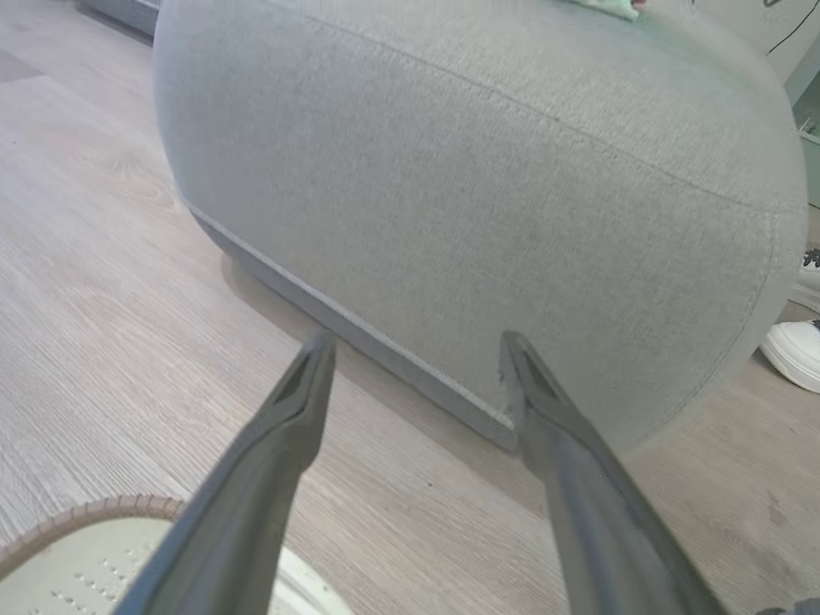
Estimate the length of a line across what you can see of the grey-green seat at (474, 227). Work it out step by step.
True size ≈ 51.8 cm
Edges: (202, 227), (807, 227)
Apparent size = 807 - 202 = 605 px
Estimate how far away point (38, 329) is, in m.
0.441
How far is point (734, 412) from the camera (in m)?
0.564
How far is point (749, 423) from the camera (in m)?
0.556
